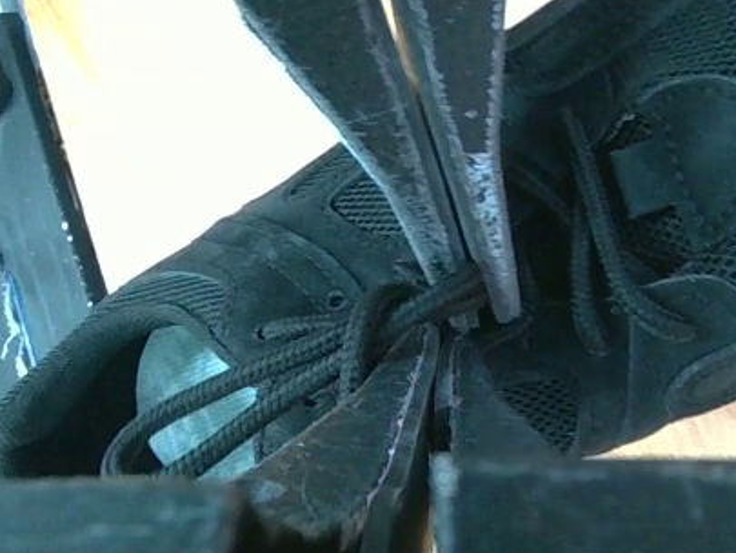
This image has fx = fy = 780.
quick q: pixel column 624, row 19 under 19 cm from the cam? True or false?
true
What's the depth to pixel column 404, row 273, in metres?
0.157 m
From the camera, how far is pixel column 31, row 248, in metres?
0.447 m
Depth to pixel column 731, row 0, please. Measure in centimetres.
12.9 cm
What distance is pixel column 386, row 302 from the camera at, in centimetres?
14.7 cm
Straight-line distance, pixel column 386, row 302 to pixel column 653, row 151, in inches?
2.2 in
